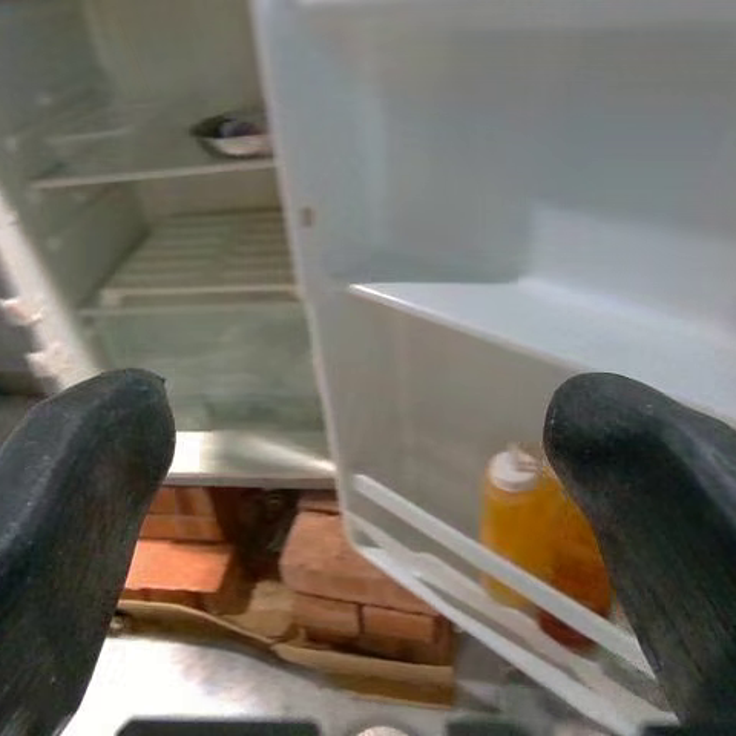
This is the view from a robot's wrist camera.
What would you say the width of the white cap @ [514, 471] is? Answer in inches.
1.5 inches
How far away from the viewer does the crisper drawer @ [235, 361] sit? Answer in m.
About 0.863 metres from the camera.
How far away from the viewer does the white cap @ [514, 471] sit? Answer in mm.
Roughly 521 millimetres.
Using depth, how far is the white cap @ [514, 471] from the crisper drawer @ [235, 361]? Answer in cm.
roughly 45.2 centimetres
